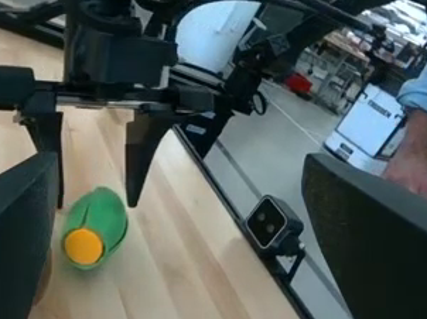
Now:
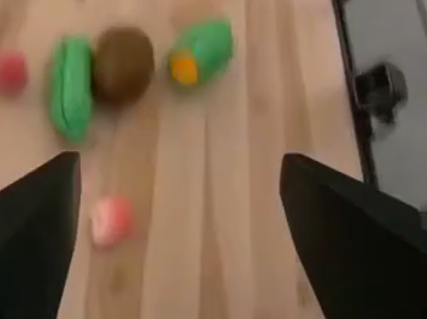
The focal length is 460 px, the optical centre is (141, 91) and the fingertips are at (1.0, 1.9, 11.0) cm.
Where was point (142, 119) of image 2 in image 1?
out of view
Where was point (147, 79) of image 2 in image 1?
[47, 273]
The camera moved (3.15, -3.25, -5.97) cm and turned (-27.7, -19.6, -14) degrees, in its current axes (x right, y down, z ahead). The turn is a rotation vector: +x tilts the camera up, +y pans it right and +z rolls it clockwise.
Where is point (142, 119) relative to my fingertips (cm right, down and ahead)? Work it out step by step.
In image 1: out of view, so can't triangulate
Estimated depth ≈ 36.6 cm
Right of the camera = (x − centre x) × depth ÷ focal length = (142 − 141) × 36.6 ÷ 460 = 0.1 cm
Down from the camera = (y − centre y) × depth ÷ focal length = (119 − 91) × 36.6 ÷ 460 = 2.2 cm
From the fingertips = (right, down, depth) − fingertips = (0.1, 2.2, 36.6) − (1.0, 1.9, 11.0) = (-0.9, 0.3, 25.6) cm
Between the fingers? no
